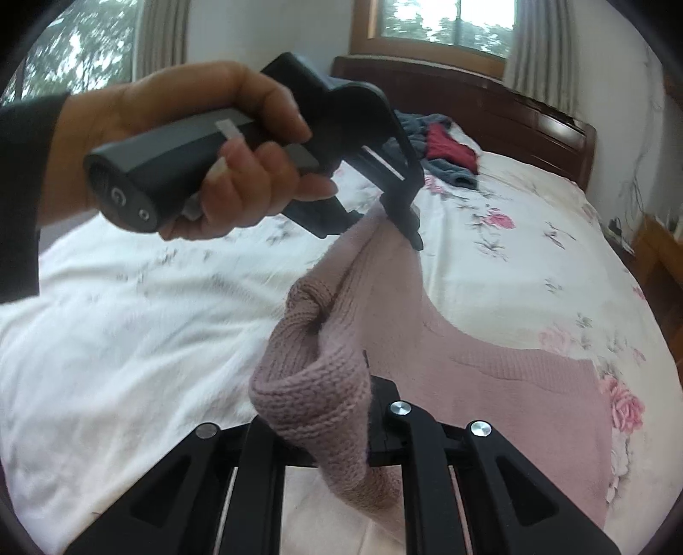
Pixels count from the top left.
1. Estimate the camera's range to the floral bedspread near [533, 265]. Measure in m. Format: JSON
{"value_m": 0.451}
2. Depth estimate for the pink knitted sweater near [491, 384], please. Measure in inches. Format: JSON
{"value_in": 10.0}
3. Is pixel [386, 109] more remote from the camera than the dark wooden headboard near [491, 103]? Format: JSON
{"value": false}
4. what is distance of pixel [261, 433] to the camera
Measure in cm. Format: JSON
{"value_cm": 6.6}
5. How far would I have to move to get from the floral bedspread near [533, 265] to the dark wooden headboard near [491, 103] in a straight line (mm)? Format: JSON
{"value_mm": 1302}
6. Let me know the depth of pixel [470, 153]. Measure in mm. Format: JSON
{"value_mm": 952}
